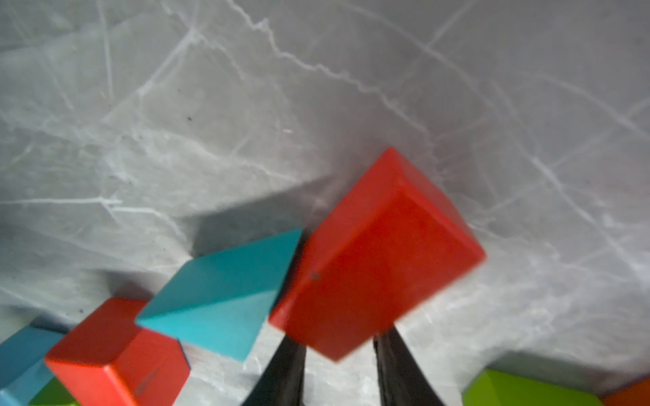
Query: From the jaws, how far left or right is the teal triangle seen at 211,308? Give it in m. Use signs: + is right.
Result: -0.038
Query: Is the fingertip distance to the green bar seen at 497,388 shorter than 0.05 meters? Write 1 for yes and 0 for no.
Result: 0
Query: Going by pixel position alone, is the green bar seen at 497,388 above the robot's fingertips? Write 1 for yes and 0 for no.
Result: 0
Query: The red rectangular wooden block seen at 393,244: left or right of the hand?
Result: right
